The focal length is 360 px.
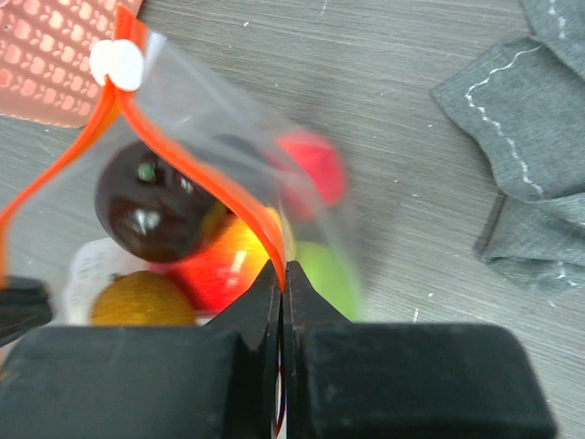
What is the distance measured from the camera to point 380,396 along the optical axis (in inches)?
1.19

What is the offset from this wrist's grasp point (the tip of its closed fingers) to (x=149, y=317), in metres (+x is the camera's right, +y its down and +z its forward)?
(-0.063, 0.027, 0.020)

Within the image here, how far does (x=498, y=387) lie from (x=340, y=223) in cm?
31.3

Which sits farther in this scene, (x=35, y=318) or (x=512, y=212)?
(x=512, y=212)

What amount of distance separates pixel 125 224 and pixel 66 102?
0.281 m

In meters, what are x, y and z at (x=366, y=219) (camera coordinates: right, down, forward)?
(0.074, -0.003, 0.340)

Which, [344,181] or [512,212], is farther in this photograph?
[344,181]

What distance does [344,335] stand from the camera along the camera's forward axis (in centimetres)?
3.4

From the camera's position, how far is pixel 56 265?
43.9cm

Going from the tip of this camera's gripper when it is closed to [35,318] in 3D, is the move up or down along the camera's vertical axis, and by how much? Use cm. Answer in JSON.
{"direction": "down", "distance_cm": 2.4}

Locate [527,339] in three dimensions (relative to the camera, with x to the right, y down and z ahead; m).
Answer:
(0.205, 0.099, 0.303)

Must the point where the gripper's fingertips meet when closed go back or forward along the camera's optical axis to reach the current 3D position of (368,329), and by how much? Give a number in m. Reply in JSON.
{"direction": "back", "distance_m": 0.115}

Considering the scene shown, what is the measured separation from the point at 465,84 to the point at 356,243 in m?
0.172

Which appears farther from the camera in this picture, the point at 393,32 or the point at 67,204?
the point at 67,204

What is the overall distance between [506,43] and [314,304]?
0.321m

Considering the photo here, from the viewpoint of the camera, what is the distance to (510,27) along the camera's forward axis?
1.012 ft

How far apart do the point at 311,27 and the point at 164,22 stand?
172 millimetres

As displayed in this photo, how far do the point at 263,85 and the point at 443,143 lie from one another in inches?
7.30

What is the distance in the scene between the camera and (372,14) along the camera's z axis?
0.340 m

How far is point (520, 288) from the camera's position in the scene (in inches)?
12.02

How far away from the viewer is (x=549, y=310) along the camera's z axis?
0.982 feet

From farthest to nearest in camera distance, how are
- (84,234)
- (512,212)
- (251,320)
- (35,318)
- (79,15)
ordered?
(84,234) > (79,15) > (512,212) > (35,318) > (251,320)

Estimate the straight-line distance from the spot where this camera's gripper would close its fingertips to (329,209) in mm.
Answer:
195

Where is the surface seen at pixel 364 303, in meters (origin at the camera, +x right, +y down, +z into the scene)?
(0.073, 0.075, 0.340)

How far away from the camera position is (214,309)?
19.0 cm

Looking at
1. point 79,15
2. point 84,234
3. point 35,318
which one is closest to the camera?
point 35,318

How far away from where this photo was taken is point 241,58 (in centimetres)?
37.5
